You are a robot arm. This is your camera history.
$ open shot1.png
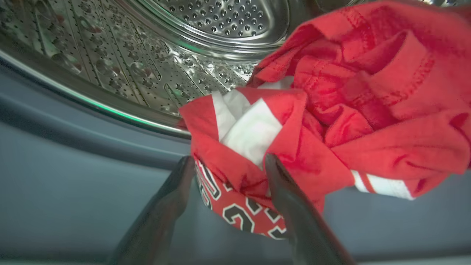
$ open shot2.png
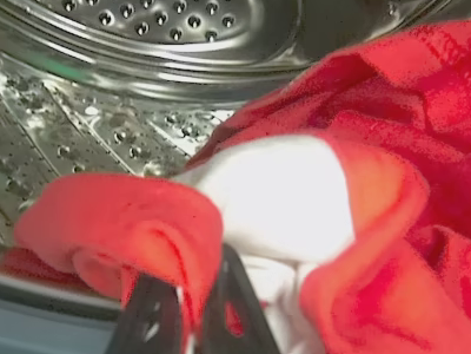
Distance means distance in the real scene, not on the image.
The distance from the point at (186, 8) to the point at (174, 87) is 56 mm.
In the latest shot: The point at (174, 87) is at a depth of 427 mm.
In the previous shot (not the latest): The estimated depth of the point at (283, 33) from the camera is 335 mm.
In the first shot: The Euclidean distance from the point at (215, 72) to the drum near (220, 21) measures 95 mm.
